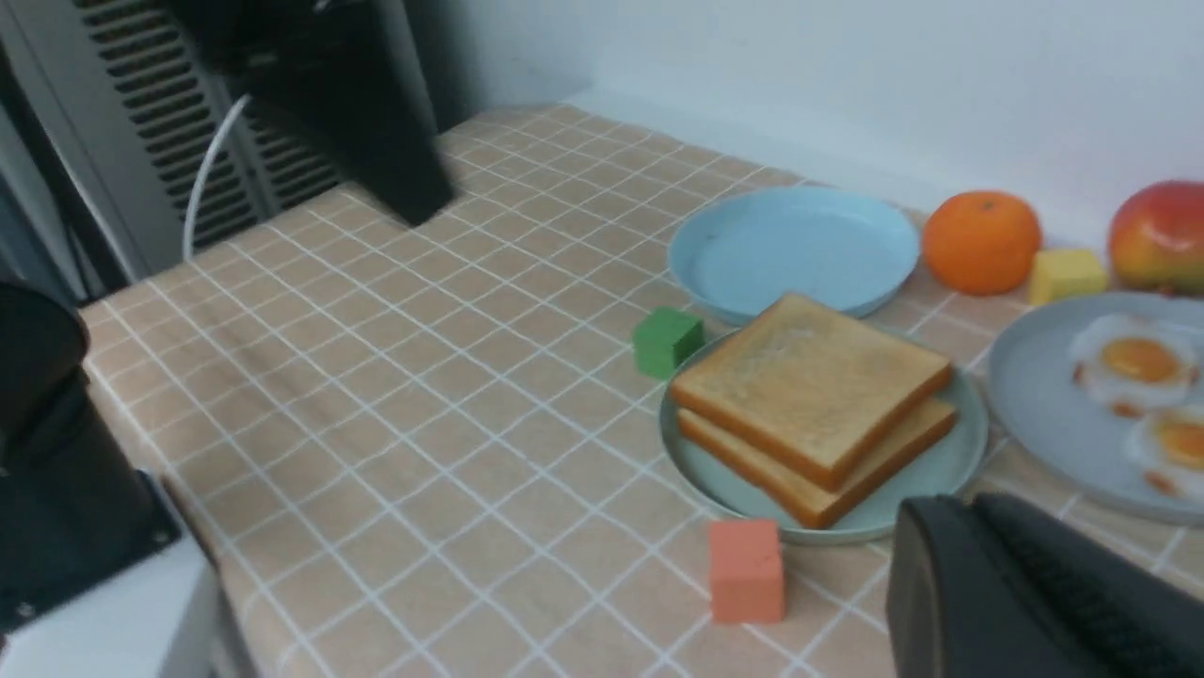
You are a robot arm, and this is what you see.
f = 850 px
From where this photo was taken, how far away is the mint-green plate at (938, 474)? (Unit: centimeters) 47.5cm
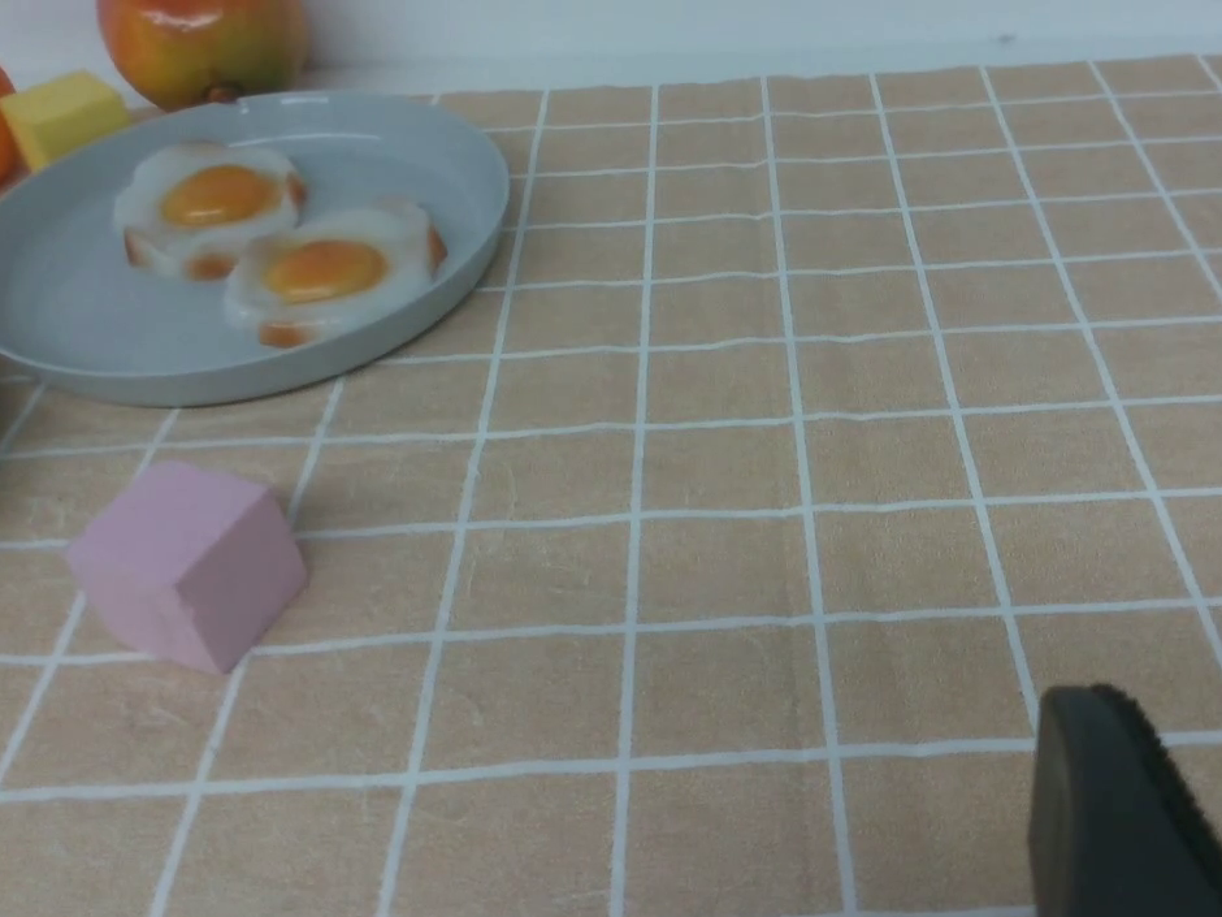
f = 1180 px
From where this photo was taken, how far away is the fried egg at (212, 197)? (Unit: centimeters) 44.4cm
